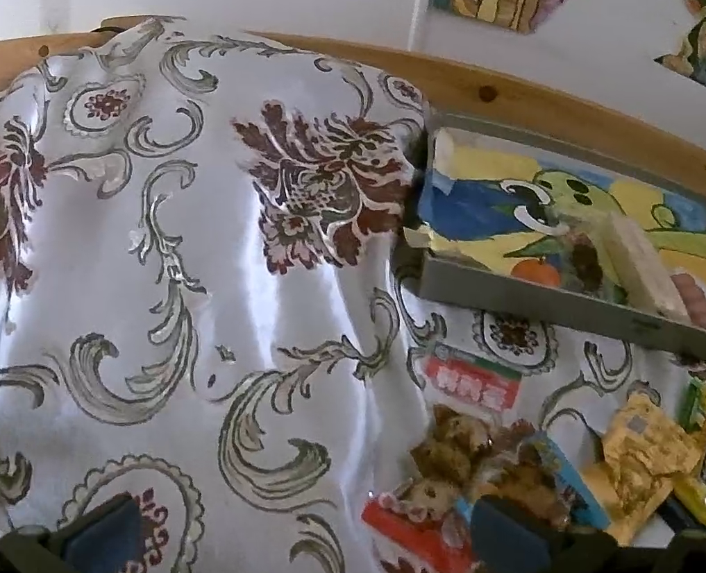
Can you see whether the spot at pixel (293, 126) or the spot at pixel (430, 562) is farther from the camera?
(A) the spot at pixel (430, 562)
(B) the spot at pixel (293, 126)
B
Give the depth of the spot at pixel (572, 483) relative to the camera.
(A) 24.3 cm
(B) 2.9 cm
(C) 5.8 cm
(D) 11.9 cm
A
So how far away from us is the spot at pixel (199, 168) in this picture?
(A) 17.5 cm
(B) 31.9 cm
B
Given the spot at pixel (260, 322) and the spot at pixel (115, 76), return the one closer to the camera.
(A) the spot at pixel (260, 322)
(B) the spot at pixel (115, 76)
A
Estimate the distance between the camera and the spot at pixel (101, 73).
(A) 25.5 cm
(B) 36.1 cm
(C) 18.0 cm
B
